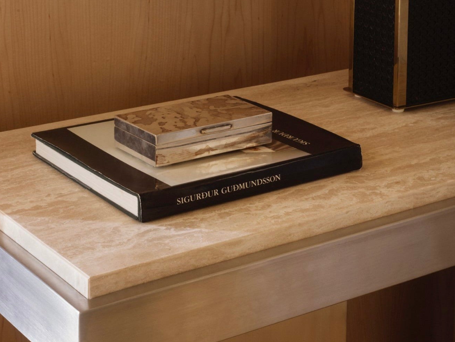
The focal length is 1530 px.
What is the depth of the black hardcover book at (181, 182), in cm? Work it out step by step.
Endpoints: (66, 176), (349, 140)
True size ≈ 33.9 cm
Apparent size = sqrt((349 - 66)^2 + (176 - 140)^2) = 285 px
Depth = focal length * true size / apparent size = 1530 * 33.9 / 285 = 182.0 cm
